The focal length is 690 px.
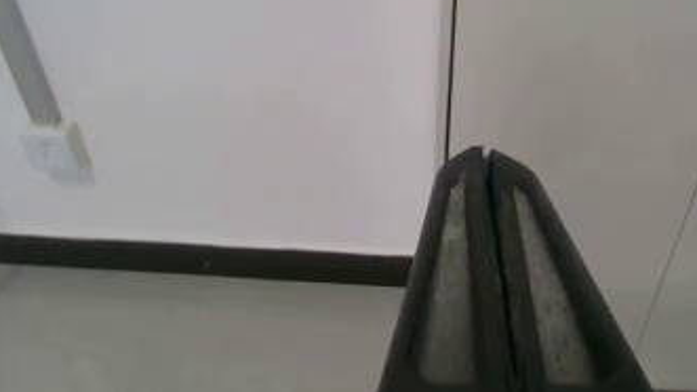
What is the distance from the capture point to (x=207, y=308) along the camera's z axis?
3.437ft

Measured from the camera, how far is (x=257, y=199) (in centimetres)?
98.8

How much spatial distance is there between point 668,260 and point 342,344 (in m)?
0.496

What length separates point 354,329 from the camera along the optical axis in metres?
1.005

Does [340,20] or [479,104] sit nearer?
[479,104]

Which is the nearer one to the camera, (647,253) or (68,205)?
(647,253)

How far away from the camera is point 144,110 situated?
2.991 feet

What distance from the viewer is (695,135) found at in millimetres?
533

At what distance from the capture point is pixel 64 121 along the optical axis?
93.9 cm

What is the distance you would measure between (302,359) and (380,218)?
223 millimetres

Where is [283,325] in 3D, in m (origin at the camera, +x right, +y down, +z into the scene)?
(-0.091, 0.187, 1.019)

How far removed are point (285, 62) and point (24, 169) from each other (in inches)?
16.76

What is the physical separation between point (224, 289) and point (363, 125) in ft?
1.187

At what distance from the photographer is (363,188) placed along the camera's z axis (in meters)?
0.950

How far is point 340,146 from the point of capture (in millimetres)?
907

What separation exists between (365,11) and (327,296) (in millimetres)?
451

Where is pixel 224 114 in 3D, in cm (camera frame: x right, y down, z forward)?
(-15.3, -10.1, 89.9)

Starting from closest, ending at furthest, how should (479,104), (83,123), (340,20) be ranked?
(479,104), (340,20), (83,123)

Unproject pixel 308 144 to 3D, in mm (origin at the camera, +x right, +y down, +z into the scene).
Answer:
(-49, -66, 912)

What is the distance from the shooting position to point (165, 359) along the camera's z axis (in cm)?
99.5

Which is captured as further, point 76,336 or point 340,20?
point 76,336

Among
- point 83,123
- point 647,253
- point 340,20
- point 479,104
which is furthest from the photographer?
point 83,123

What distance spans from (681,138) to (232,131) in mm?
562
